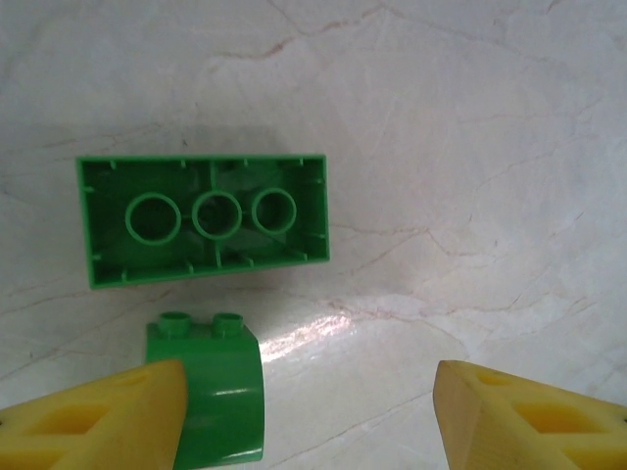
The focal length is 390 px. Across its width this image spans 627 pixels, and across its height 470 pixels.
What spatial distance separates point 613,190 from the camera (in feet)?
0.668

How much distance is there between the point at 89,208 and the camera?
9.4 centimetres

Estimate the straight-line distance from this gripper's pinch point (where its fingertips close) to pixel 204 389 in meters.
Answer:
0.029

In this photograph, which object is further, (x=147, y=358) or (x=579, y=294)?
(x=579, y=294)

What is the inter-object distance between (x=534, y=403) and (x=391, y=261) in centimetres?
8.5

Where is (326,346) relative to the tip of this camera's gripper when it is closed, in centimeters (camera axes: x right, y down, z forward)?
(0.6, 0.6, 5.1)

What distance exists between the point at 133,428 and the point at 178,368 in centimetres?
2.1

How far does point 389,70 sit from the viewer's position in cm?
14.4

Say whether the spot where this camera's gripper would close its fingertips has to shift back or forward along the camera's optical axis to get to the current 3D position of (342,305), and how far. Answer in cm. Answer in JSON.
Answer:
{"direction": "forward", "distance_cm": 5.2}

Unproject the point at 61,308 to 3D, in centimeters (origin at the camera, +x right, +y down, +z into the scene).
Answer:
(-7.0, 2.1, 10.9)

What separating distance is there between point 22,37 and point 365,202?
0.113m

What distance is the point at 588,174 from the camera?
0.194 meters

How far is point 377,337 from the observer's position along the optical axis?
152 mm

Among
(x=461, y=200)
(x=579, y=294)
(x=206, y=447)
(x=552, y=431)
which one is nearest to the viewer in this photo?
(x=552, y=431)

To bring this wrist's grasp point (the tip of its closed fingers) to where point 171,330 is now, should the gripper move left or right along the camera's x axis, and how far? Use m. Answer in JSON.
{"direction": "left", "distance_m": 0.039}

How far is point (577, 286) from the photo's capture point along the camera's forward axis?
199 mm

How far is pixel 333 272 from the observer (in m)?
0.142

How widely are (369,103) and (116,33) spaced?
85 mm

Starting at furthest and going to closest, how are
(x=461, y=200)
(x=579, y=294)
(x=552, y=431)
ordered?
(x=579, y=294) > (x=461, y=200) > (x=552, y=431)

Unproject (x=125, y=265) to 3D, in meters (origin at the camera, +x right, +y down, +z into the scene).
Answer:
(-0.054, 0.009, 0.113)

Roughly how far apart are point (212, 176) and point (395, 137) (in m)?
0.076

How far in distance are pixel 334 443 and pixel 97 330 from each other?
97mm

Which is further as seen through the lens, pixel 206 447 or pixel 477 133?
pixel 477 133

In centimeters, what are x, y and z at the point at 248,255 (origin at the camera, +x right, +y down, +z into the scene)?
(-1.9, 0.6, 12.3)

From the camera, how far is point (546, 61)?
0.576ft

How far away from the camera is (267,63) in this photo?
0.125 metres

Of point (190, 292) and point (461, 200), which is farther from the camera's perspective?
point (461, 200)
